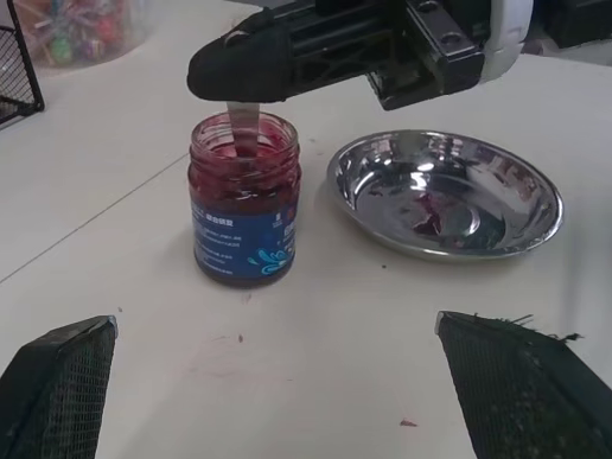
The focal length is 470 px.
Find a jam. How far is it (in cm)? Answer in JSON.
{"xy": [242, 187], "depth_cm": 21.4}
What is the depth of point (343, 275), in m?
0.267
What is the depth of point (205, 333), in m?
0.240
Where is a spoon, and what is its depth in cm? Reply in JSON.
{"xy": [241, 115], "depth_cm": 21.4}
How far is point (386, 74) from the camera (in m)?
0.185
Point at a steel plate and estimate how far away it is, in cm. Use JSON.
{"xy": [445, 193], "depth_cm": 31.8}
